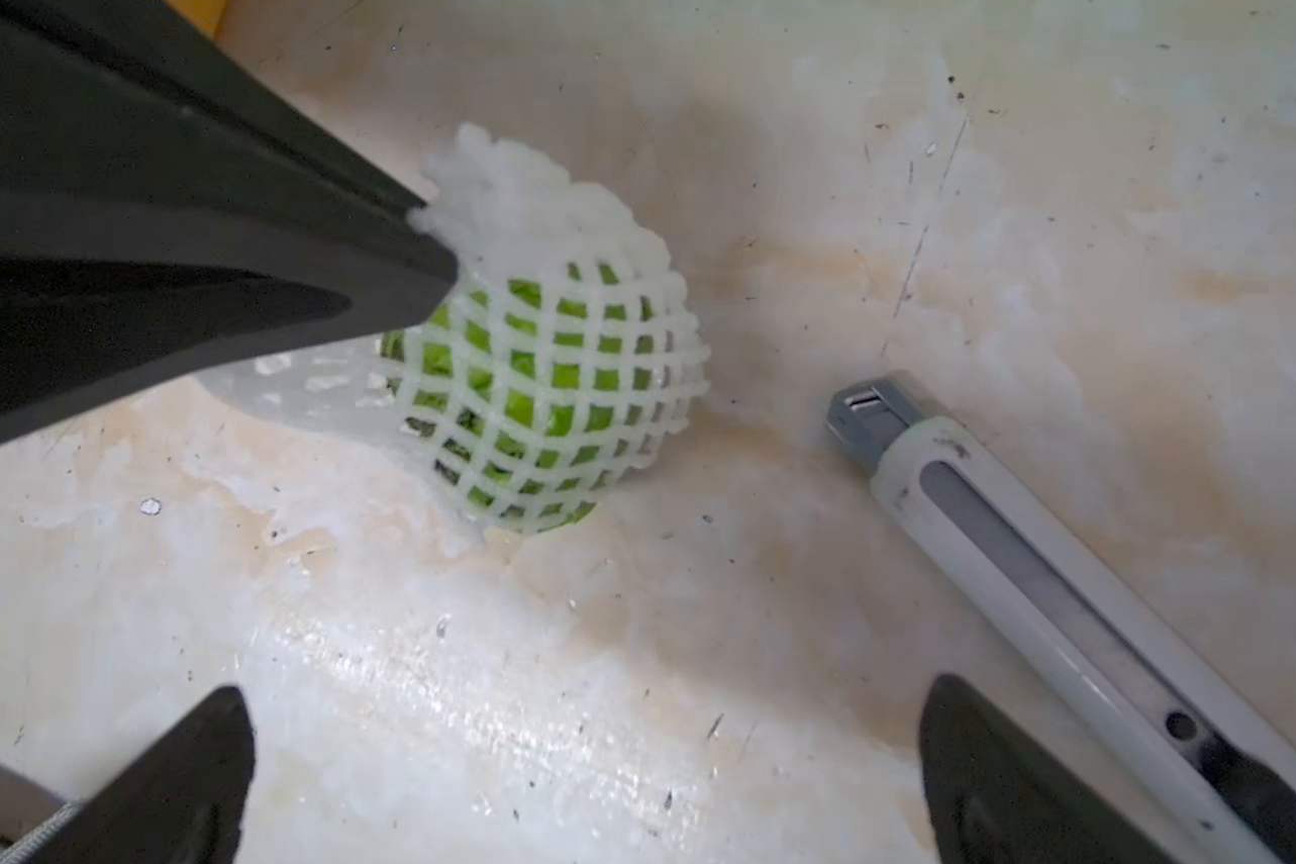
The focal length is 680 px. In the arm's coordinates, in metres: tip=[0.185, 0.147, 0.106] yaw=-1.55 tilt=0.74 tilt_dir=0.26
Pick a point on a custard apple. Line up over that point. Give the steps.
Custard apple: at (518, 293)
Going straight down, the gripper lands at: (649, 634)
Offset right in the picture ≈ -0.014 m
Offset up in the picture ≈ 0.065 m
Picture right, in the arm's axes = (cos(yaw), sin(yaw)) = (cos(-1.55), sin(-1.55)) = (0.021, -1.000)
Picture up, in the arm's axes = (-sin(yaw), cos(yaw)) = (1.000, 0.021)
Move = offset right × picture right + offset up × picture up = -0.014 × (0.021, -1.000) + 0.065 × (1.000, 0.021) = (0.065, 0.015) m
Target = tip + move = (0.185, 0.147) + (0.065, 0.015) = (0.250, 0.162) m
Length of the move = √(0.065² + 0.015²) = 0.067 m
Already lined up (within 0.02 m)? 0.067 ≥ 0.02, so no
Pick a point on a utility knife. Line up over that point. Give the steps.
Utility knife: at (991, 528)
Going straight down, the gripper lands at: (649, 634)
Offset right in the picture ≈ 0.087 m
Offset up in the picture ≈ 0.027 m
Picture right, in the arm's axes = (cos(yaw), sin(yaw)) = (cos(-1.55), sin(-1.55)) = (0.021, -1.000)
Picture up, in the arm's axes = (-sin(yaw), cos(yaw)) = (1.000, 0.021)
Move = offset right × picture right + offset up × picture up = 0.087 × (0.021, -1.000) + 0.027 × (1.000, 0.021) = (0.029, -0.086) m
Target = tip + move = (0.185, 0.147) + (0.029, -0.086) = (0.214, 0.061) m
Length of the move = √(0.029² + (-0.086)²) = 0.091 m
Already lined up (within 0.02 m)? 0.091 ≥ 0.02, so no
